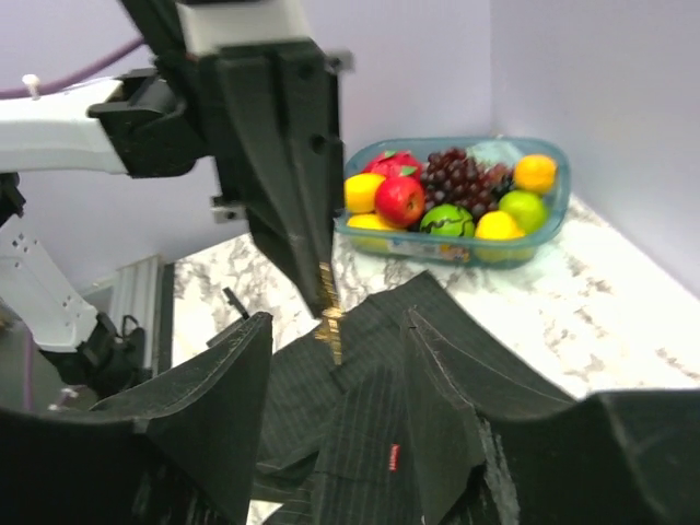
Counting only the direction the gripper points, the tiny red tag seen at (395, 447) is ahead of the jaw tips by 6 cm.
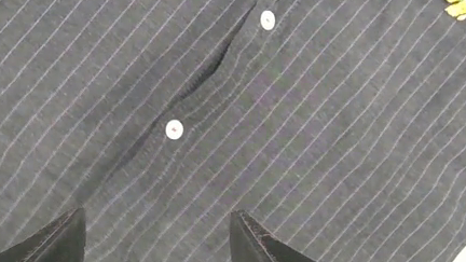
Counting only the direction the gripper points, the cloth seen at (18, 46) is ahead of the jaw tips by 14 cm.
